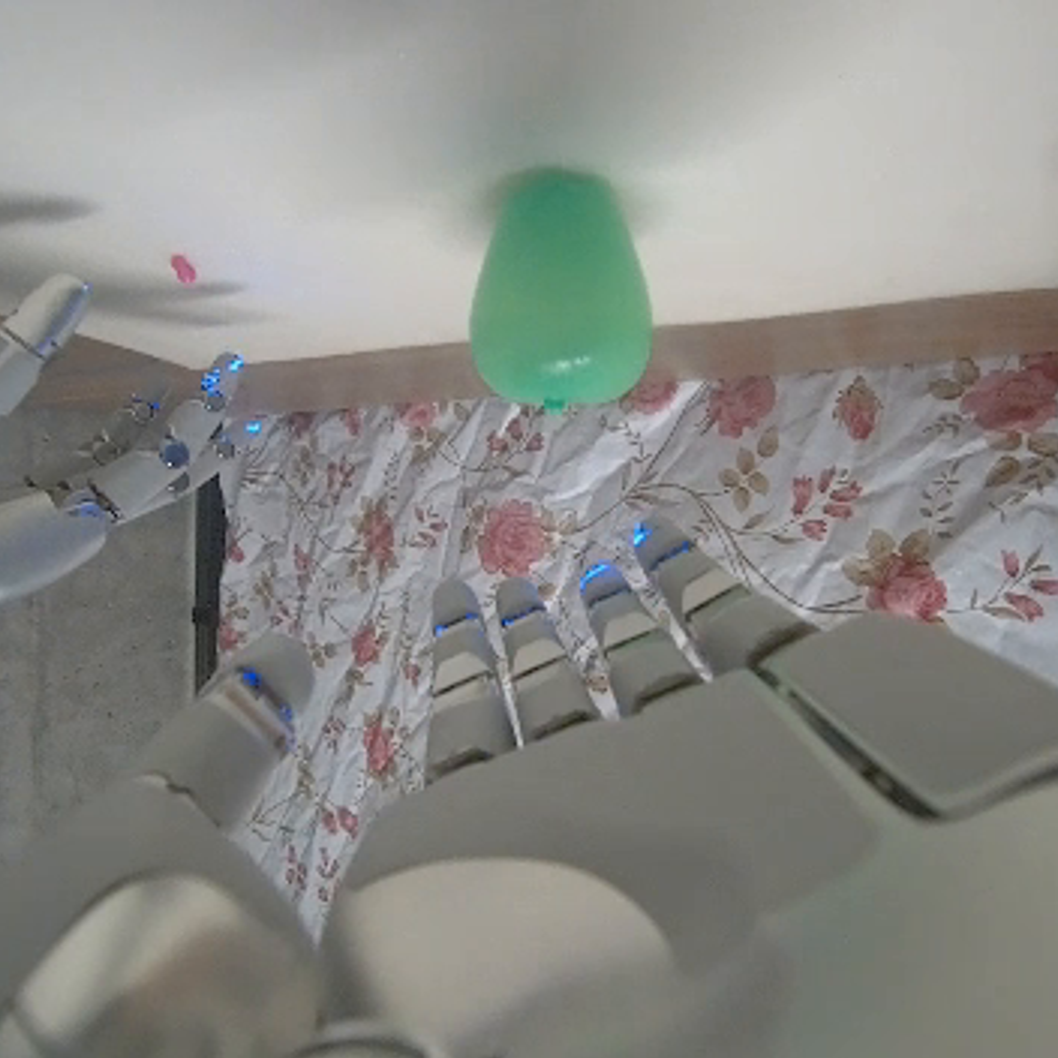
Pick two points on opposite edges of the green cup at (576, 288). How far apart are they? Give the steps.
Real size ~ 6.1 cm
Edges: (476, 288), (647, 288)
Apparent size = 647 - 476 = 171 px
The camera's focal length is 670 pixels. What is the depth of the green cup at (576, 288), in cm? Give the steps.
Depth = focal length * real size / apparent size = 670 * 6.1 / 171 = 23.9 cm
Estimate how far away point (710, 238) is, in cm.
28.4
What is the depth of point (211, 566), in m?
1.03
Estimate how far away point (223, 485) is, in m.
0.98
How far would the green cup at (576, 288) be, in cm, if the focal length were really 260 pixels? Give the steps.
Depth = focal length * real size / apparent size = 260 * 6.1 / 171 = 9.3 cm
